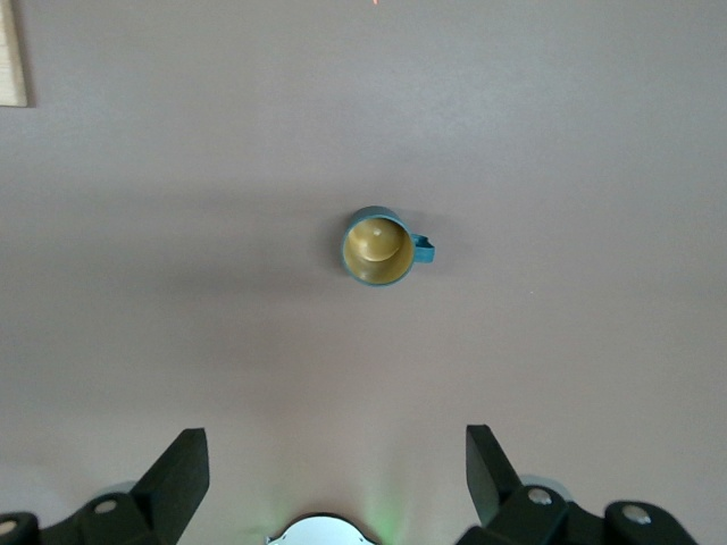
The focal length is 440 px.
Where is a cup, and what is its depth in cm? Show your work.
Pixel: (379, 249)
Endpoints: (359, 280), (404, 223)
Span in the image = sqrt((404 - 359)**2 + (280 - 223)**2) = 73 px
Real span ~ 9.3 cm
Depth = focal length * real span / span in the image = 440 * 9.3 / 73 = 56.1 cm
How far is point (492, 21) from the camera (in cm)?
50.3
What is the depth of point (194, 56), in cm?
51.6
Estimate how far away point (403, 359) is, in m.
0.628
